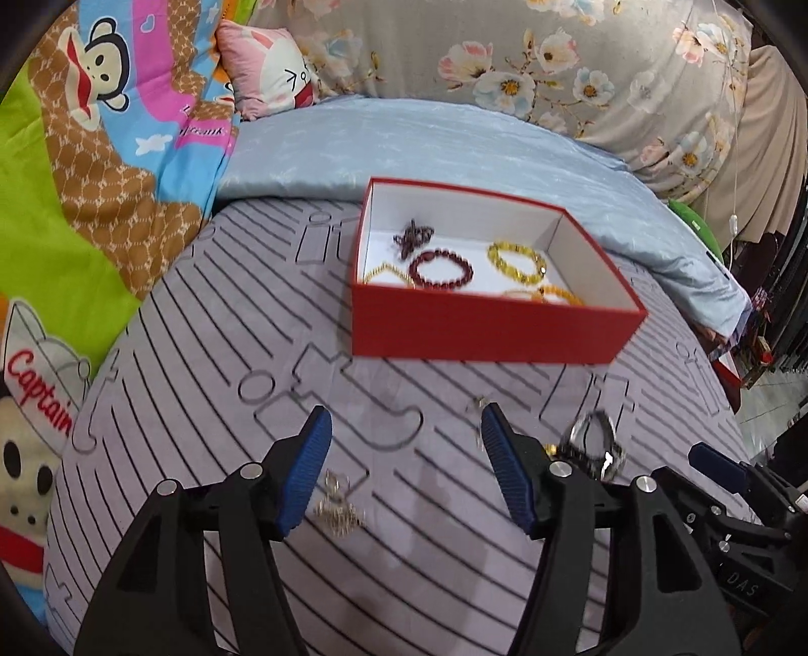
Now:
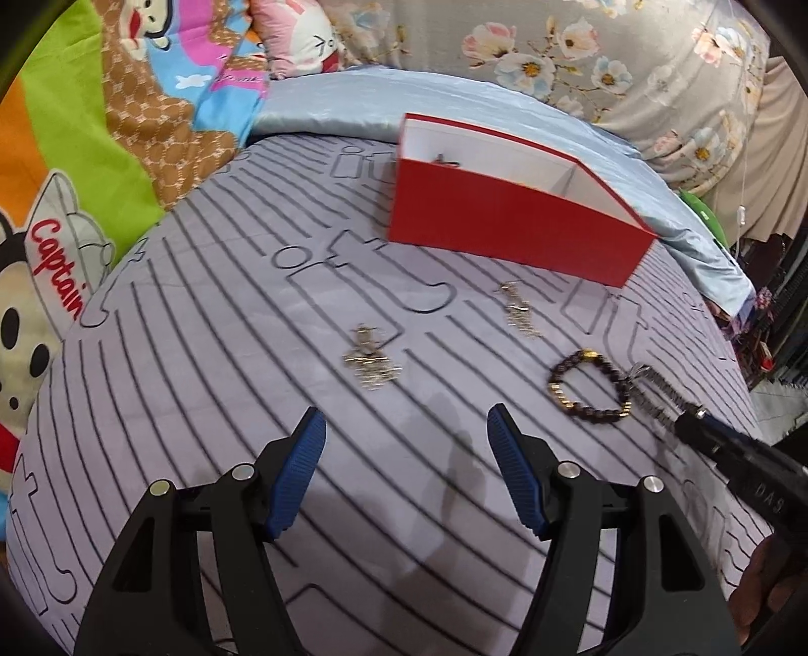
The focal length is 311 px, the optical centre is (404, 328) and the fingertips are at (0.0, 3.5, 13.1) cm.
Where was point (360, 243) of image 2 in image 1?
[324, 363]
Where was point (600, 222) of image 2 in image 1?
[586, 315]
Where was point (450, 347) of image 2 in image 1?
[417, 486]
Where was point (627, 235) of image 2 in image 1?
[616, 321]
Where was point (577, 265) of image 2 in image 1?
[559, 354]
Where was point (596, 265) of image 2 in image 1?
[580, 352]
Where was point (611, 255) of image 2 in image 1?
[598, 340]
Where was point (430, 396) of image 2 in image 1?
[395, 541]
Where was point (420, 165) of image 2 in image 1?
[376, 289]
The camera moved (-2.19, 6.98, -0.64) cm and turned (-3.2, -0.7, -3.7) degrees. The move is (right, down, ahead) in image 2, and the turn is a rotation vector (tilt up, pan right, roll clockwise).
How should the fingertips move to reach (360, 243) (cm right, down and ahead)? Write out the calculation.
Match in image 1: (324, 363)
Lens distortion: small
Corrected for the turn = (324, 363) rotated by (3.2, 0.7, 3.7) degrees = (327, 340)
Disparity in y = 340 - 243 = 97 px
Pixels from centre = 340 - 328 = 12 px
Depth = (focal length * move down - pixels from centre * move ahead) / disparity = (311 * 6.98 - 12 * (-0.64)) / 97 = (2170.78 - (-7.68)) / 97 = 2178.46 / 97 = 22.5 cm
Right of the camera ~ -3.3 cm
Down from the camera ~ -6.3 cm
Offset = (right, down, depth) - fingertips = (-3.3, -6.3, 22.5) - (0.0, 3.5, 13.1) = (-3.3, -9.8, 9.4) cm
If I closed now, would that point be between the fingertips? no
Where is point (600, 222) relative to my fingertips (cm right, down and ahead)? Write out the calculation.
Match in image 1: (586, 315)
Lens distortion: too large to triangulate
Estimated depth ~ 19.2 cm
Right of the camera ~ 14.9 cm
Down from the camera ~ -8.0 cm
Offset = (right, down, depth) - fingertips = (14.9, -8.0, 19.2) - (0.0, 3.5, 13.1) = (14.9, -11.5, 6.1) cm
If I closed now, would that point be between the fingertips? no
